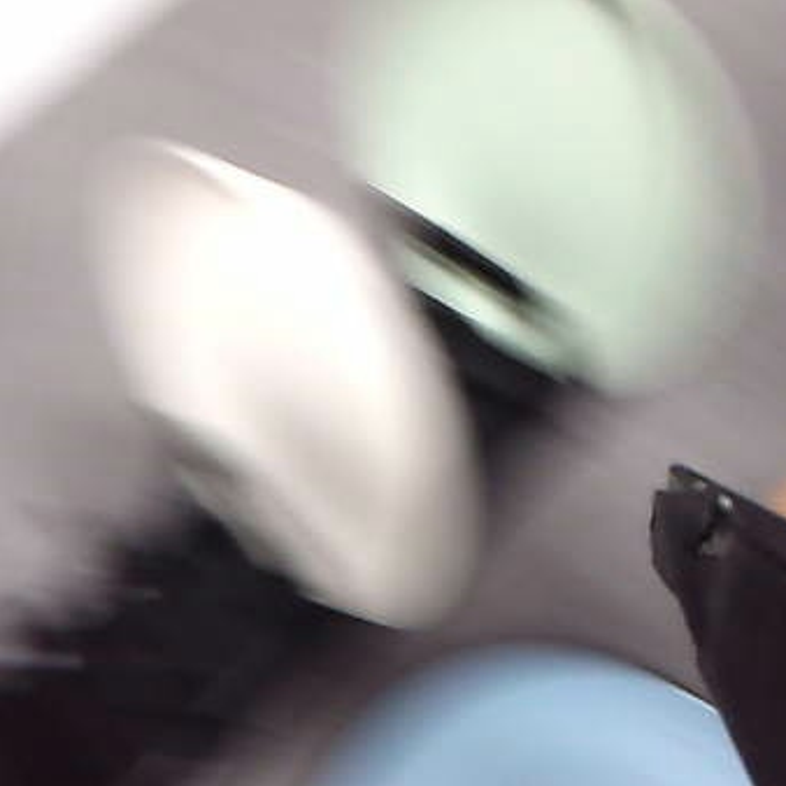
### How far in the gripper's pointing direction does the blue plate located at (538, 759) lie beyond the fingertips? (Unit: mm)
212 millimetres ahead.

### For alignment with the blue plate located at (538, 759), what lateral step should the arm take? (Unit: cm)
My estimate is 9 centimetres right.

